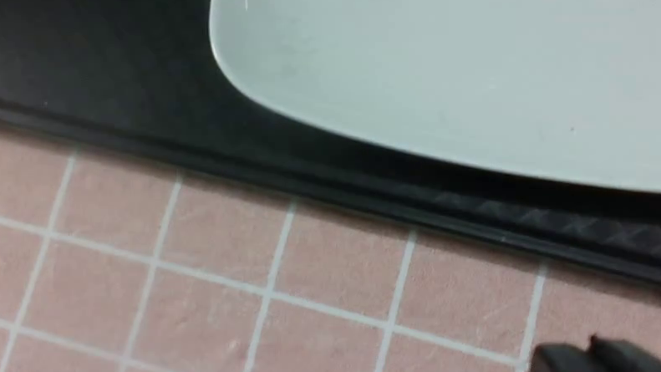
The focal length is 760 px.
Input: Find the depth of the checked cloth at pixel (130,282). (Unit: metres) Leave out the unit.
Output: 0.306
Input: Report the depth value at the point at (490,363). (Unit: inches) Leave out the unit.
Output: 11.1
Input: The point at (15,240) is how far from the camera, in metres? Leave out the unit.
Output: 0.315
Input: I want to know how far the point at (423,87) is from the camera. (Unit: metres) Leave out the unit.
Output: 0.297
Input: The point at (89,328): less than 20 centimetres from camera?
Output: No.
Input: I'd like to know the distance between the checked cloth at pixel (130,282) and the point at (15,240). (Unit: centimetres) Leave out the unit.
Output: 5.4
